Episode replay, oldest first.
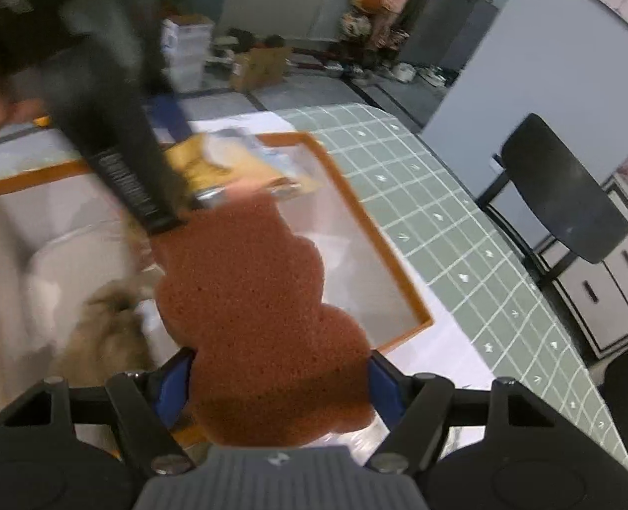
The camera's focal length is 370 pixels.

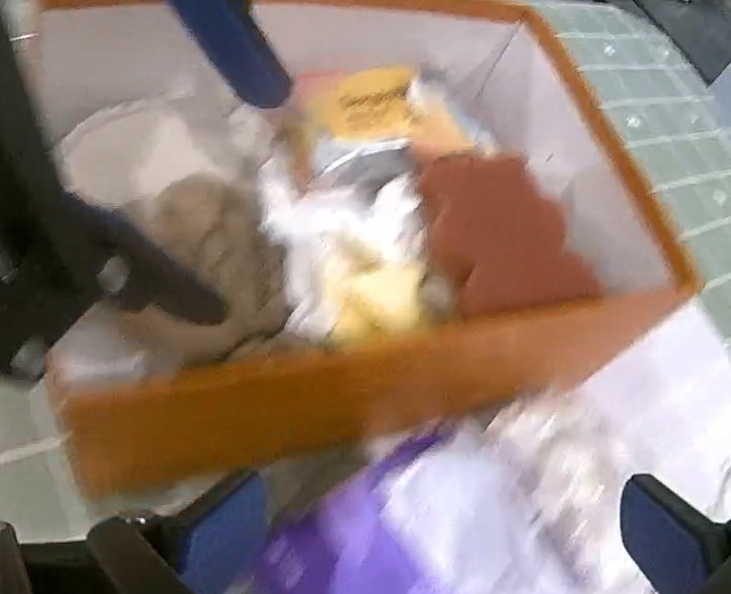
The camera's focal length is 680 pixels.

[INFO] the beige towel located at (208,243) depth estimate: 29.8 centimeters
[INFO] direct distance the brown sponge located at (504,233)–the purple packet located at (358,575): 19.0 centimeters
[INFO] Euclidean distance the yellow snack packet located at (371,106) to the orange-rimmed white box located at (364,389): 17.6 centimeters
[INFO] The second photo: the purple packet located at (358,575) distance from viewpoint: 23.4 centimeters
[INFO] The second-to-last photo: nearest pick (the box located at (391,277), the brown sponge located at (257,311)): the brown sponge
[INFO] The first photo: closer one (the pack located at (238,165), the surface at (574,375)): the pack located at (238,165)
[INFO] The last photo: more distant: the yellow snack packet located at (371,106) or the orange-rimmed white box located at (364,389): the yellow snack packet
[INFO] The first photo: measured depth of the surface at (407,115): 241.5 centimeters
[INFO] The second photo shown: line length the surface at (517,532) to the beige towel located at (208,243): 17.6 centimeters
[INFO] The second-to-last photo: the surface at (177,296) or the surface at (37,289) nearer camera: the surface at (177,296)
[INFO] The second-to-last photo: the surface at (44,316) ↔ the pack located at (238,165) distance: 20.9 centimeters
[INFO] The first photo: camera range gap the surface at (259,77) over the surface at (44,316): 161.8 centimeters
